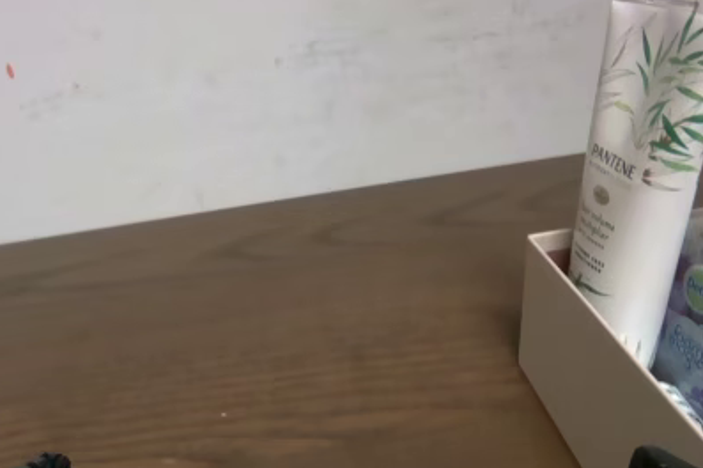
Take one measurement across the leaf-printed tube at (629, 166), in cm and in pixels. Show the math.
True size: about 4.8 cm
Endpoints: (586, 155), (694, 183)
Apparent size = sqrt((694 - 586)^2 + (183 - 155)^2) = 112 px
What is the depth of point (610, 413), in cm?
24.7
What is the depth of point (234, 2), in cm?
51.1
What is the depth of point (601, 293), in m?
0.277
